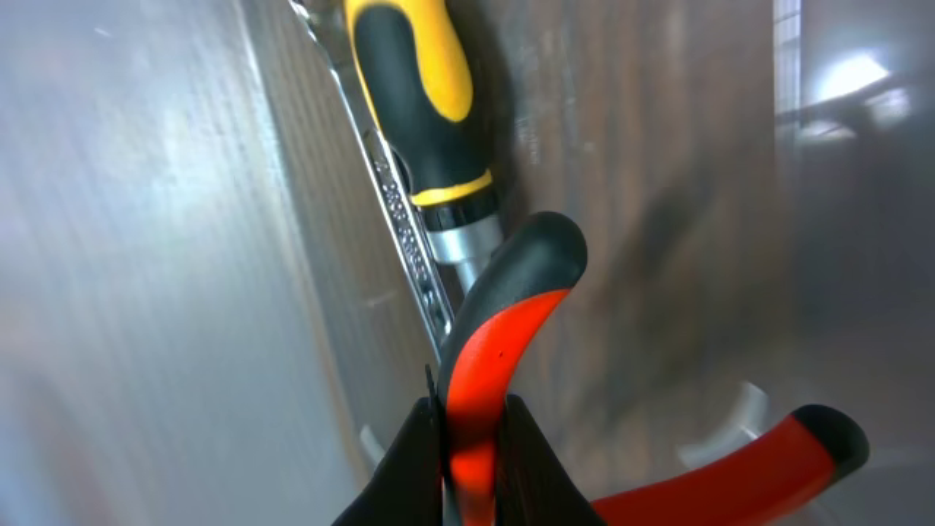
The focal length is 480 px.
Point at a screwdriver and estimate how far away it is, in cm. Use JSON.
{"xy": [411, 59], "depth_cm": 11.4}
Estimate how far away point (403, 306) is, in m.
0.17
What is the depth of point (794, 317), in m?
0.16
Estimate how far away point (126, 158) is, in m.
0.16
